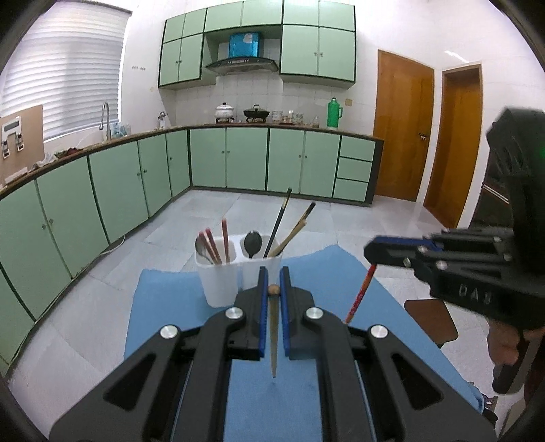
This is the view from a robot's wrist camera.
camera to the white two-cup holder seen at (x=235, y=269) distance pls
The camera is 1.1 ft from the white two-cup holder seen at (x=235, y=269).
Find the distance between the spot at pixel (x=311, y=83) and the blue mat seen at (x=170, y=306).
Approximately 8.5 ft.
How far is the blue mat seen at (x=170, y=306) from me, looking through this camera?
I'd say 1.2 ft.
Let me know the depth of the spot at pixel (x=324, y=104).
Looks like 7.3 ft.
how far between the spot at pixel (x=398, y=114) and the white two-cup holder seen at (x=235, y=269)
Roughly 9.3 ft.
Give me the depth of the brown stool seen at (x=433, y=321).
Roughly 1.9 ft from the viewpoint.
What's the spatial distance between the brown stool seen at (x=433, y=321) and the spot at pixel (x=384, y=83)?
Just about 8.7 ft.
